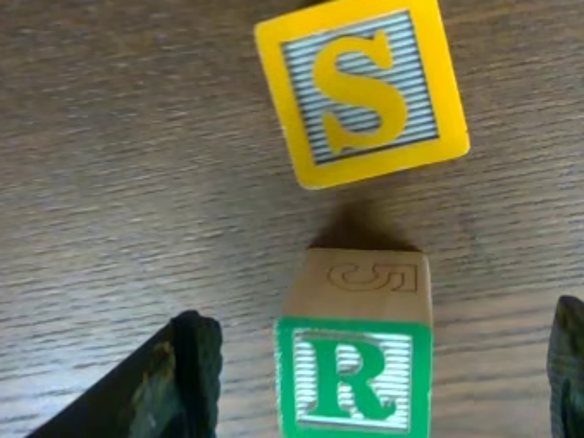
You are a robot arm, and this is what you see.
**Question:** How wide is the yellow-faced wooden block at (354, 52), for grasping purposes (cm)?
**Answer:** ~3 cm

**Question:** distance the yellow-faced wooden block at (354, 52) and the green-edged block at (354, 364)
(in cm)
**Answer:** ~6 cm

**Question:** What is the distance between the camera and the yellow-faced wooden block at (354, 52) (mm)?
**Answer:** ~95 mm

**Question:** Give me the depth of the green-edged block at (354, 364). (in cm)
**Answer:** ~11 cm

